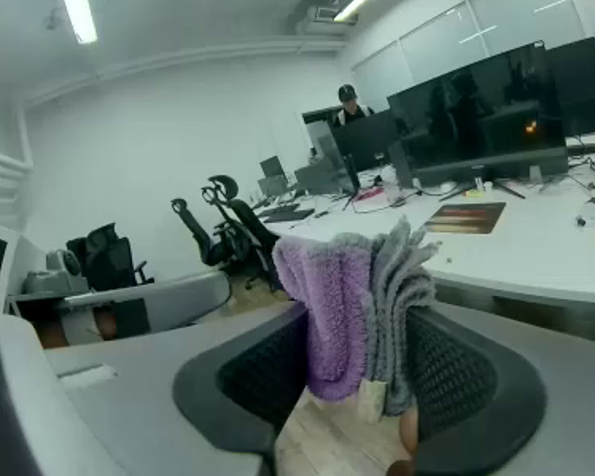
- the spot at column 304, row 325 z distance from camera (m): 0.1
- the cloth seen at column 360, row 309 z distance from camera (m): 0.1
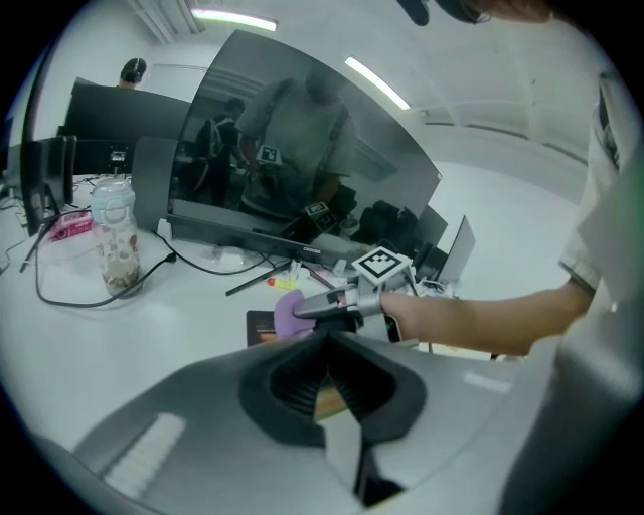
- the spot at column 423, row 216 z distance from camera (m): 0.8
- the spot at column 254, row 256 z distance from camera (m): 0.4
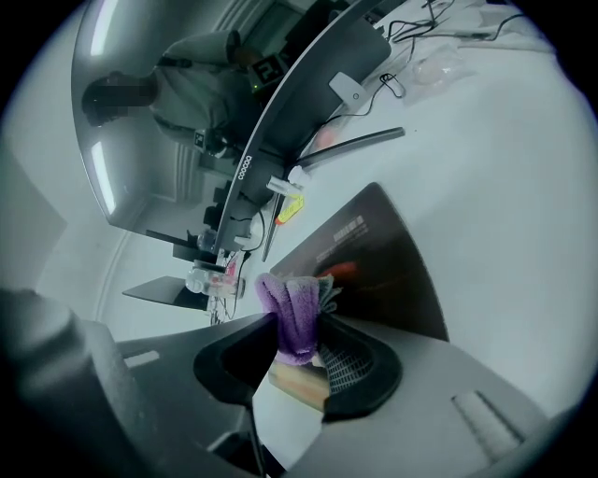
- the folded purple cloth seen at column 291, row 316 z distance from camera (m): 0.1
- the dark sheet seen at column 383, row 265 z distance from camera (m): 0.1
